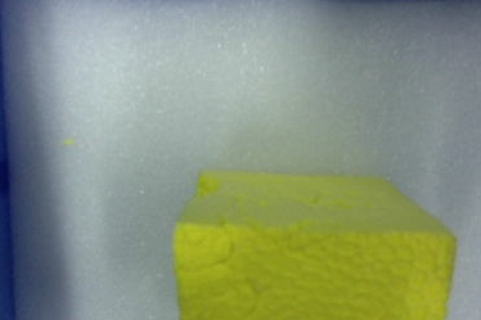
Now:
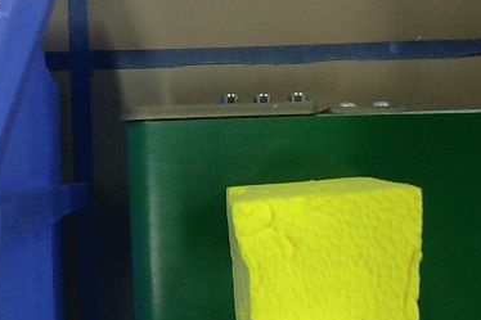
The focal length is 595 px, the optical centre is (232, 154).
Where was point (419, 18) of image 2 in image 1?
out of view
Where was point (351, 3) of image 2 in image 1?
out of view
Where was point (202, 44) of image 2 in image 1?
out of view
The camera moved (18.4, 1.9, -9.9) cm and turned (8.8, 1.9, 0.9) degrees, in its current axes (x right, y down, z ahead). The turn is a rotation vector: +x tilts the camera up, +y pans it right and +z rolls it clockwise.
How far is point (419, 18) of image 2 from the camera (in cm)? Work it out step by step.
In image 1: out of view, so can't triangulate
Depth by eye ≈ 31.1 cm
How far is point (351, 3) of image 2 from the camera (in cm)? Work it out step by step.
In image 1: out of view, so can't triangulate
Depth by eye ≈ 30.9 cm
